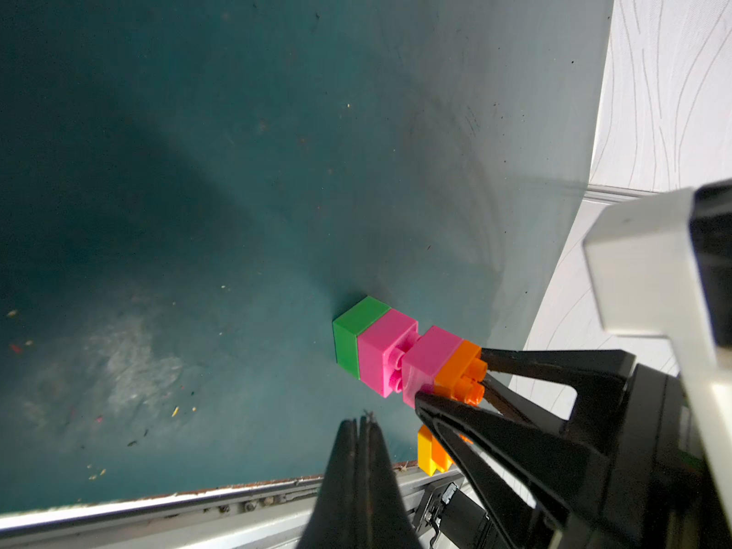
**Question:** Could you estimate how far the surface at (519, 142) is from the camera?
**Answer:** Approximately 32.7cm.

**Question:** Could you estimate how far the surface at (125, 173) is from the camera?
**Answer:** Approximately 8.6cm.

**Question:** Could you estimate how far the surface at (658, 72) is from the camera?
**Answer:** Approximately 56.0cm.

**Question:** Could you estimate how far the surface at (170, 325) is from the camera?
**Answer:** Approximately 10.9cm.

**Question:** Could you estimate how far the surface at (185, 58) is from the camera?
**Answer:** Approximately 8.9cm.

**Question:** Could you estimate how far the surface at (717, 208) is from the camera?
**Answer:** Approximately 6.3cm.

